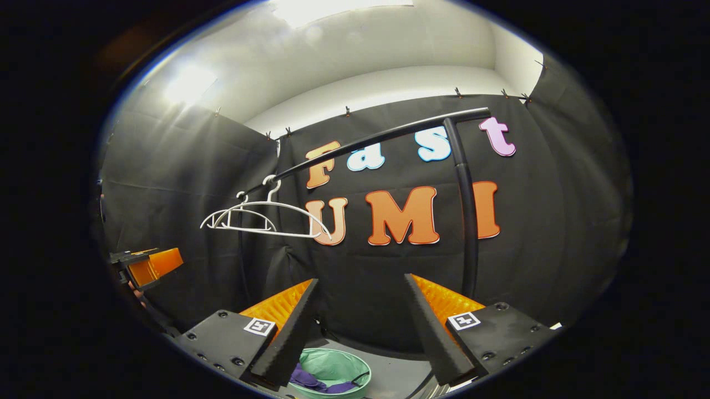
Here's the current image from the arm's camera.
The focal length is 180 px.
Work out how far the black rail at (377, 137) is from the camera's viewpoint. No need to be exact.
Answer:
~29 cm
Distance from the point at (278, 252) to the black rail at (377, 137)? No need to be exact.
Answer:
~124 cm
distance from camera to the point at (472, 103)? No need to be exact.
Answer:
~79 cm
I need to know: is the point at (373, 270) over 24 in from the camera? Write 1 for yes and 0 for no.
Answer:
1
